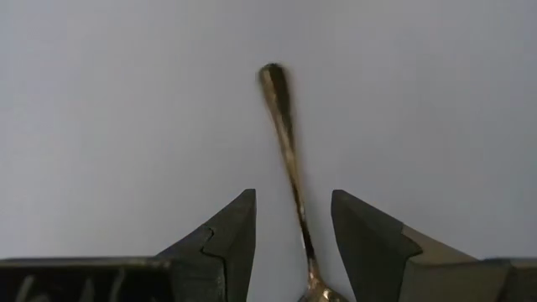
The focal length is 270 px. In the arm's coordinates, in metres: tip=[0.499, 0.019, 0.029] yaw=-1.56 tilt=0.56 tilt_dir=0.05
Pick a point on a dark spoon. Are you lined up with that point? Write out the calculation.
Dark spoon: pixel (285, 143)
Going straight down, the gripper lands at: (292, 203)
Gap right in the image ~ -0.004 m
Gap up in the image ~ 0.030 m
Image right, in the arm's axes = (cos(yaw), sin(yaw)) = (cos(-1.56), sin(-1.56)) = (0.011, -1.000)
Image up, in the arm's axes = (-sin(yaw), cos(yaw)) = (1.000, 0.011)
Move = gap right * image right + gap up * image up = -0.004 * (0.011, -1.000) + 0.030 * (1.000, 0.011) = (0.030, 0.004) m
Goal = tip + move = (0.499, 0.019) + (0.030, 0.004) = (0.529, 0.023) m
Distance to move = sqrt(0.030**2 + 0.004**2) = 0.030 m
Lined up (within 0.02 m)? 0.030 >= 0.02, so no
